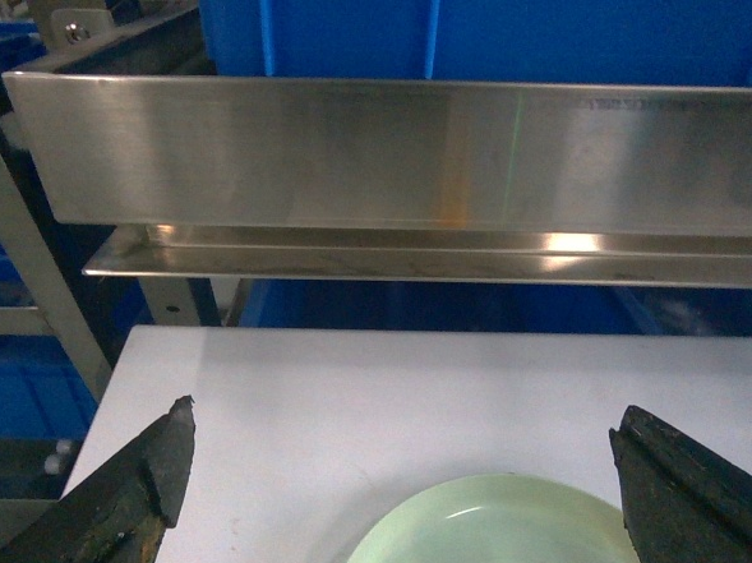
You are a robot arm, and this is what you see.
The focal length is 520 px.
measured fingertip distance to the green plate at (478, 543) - 18.5 cm.
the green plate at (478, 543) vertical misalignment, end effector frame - Down: 15.4 cm.
